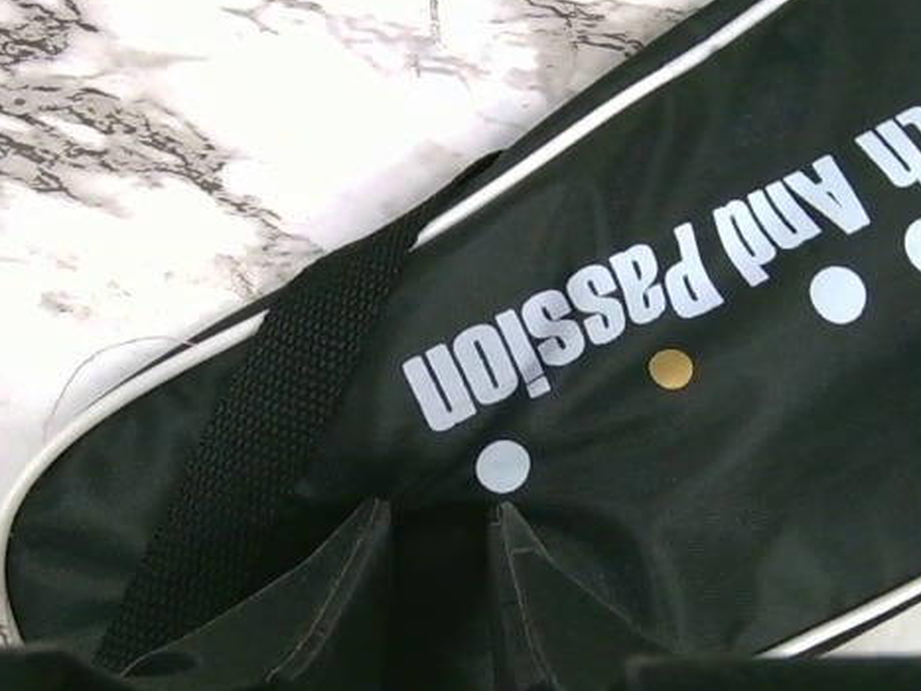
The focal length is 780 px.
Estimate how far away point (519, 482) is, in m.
0.159
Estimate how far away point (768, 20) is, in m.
0.172
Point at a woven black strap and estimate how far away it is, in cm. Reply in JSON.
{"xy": [263, 435], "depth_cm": 15.5}
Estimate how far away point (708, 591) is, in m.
0.163
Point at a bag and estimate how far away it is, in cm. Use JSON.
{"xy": [762, 415], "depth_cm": 16.1}
